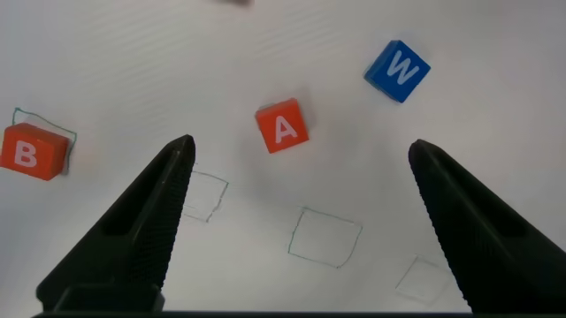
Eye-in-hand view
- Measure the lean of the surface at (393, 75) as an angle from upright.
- 85°
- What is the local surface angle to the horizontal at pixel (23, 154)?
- 1°
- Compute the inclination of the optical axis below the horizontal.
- 68°
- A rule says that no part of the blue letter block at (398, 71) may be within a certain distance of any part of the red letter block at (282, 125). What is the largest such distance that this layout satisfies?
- 5 cm
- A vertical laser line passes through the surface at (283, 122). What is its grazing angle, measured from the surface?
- 89°
